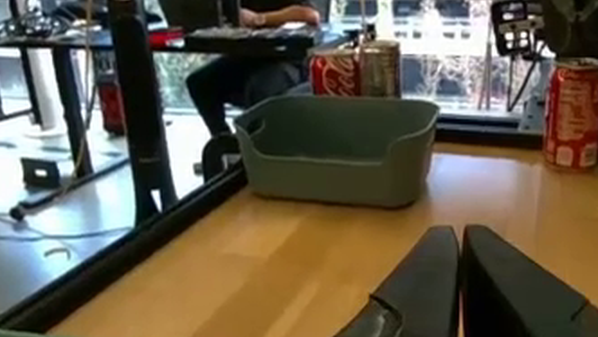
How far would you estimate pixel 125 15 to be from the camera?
7.185ft

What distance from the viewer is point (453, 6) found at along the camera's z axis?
313.0cm

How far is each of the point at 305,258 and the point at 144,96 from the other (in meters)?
1.943

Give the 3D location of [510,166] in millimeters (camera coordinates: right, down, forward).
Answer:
(247, -2, 652)

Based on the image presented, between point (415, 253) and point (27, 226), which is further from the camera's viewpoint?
point (27, 226)

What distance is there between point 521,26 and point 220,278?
0.375m

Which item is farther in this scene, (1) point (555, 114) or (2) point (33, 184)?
(2) point (33, 184)

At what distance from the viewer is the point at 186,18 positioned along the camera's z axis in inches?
100.14

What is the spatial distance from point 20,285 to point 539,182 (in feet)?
6.986

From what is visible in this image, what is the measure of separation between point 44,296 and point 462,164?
44.4 centimetres

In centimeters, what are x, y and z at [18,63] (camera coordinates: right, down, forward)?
(-173.2, -66.1, 394.1)

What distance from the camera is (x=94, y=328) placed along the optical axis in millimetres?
425

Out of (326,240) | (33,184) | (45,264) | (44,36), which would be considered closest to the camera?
(326,240)

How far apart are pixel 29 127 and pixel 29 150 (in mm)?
395

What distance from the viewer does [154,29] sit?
243.3 cm

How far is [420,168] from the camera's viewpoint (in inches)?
21.76

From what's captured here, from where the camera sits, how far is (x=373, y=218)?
1.803ft

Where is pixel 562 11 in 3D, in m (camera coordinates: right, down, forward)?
(0.241, -0.144, 0.500)

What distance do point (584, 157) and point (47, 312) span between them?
0.542 m

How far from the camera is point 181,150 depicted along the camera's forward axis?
3.025 meters

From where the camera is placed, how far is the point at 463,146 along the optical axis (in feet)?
2.415

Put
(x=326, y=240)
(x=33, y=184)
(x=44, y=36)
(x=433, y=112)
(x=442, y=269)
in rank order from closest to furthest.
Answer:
(x=442, y=269) → (x=326, y=240) → (x=433, y=112) → (x=44, y=36) → (x=33, y=184)
